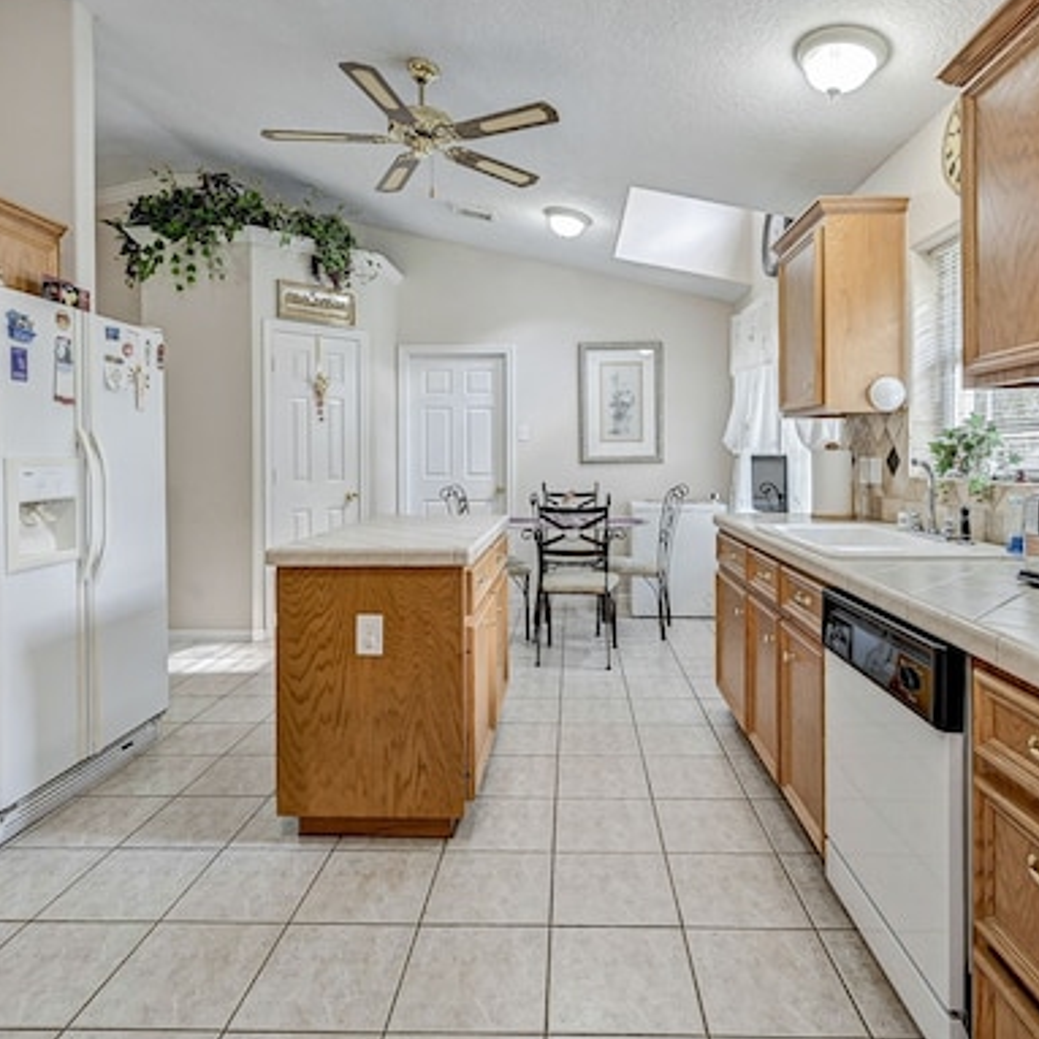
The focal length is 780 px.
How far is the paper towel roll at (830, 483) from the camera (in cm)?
347.9
